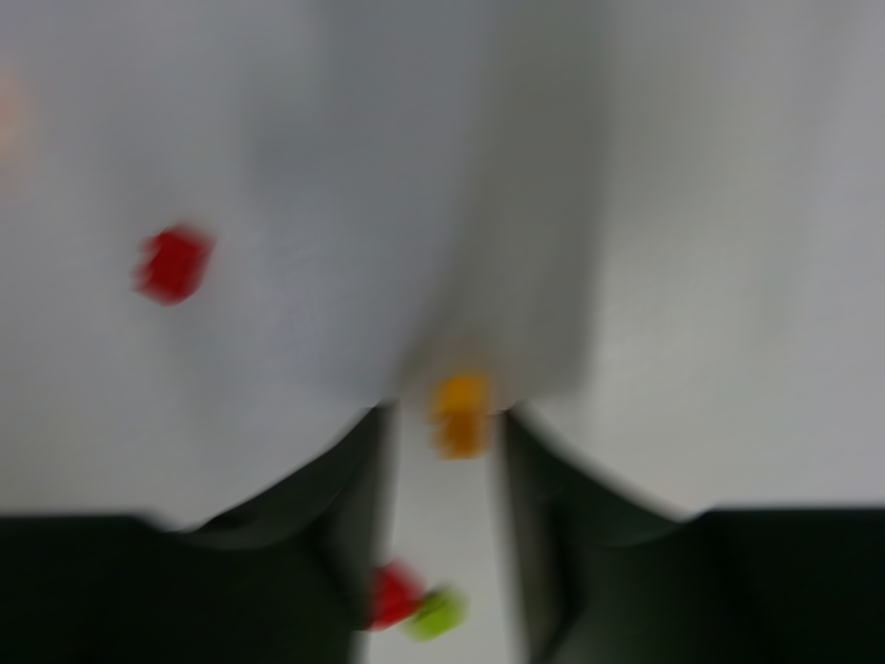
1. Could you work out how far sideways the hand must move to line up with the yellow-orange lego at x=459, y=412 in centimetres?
0.5 centimetres right
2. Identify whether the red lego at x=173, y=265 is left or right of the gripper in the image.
left
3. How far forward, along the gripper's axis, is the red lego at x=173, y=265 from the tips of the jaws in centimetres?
2.3 centimetres
